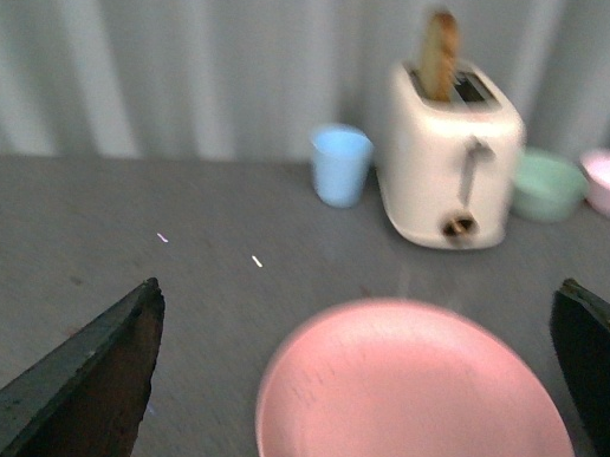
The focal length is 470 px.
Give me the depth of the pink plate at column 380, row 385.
Roughly 16.0 in
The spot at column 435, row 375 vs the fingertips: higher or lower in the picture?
Lower
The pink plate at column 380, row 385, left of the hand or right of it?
Right
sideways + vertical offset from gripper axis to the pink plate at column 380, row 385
1.9 in to the right, then 10.8 in down
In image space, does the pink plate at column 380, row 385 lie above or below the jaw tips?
Below
